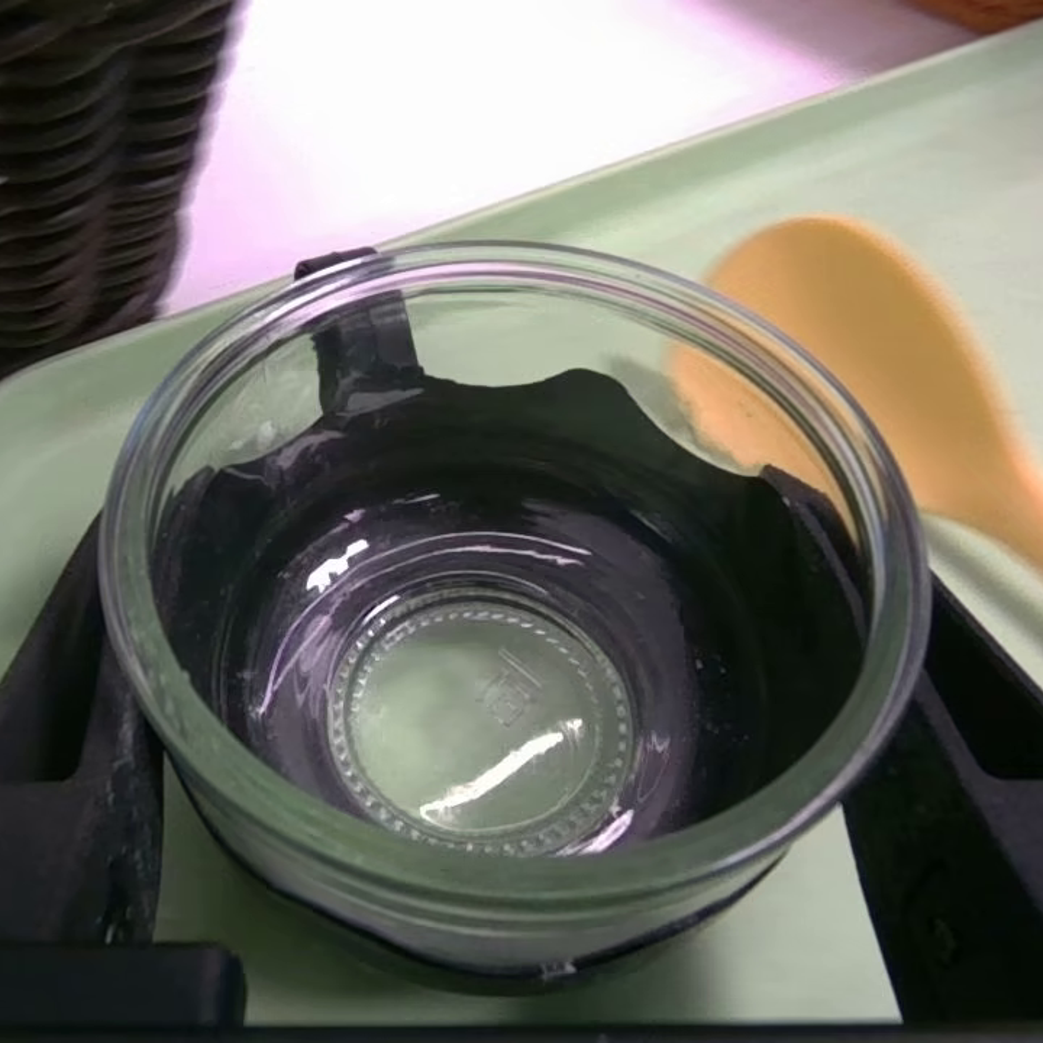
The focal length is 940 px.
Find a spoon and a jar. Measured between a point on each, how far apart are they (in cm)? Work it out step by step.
Spoon: pixel (827, 280), depth ≈ 15.8 cm
Jar: pixel (517, 878), depth ≈ 7.2 cm
Difference in the image plane ≈ 9.3 cm
Depth difference = 15.8 − 7.2 = 8.6 cm
Straight-line distance = √(difference in the image plane² + depth difference²) = √(9.3² + 8.6²) = 12.7 cm
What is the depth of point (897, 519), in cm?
9.1
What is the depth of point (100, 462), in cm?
16.0
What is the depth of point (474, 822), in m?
0.112
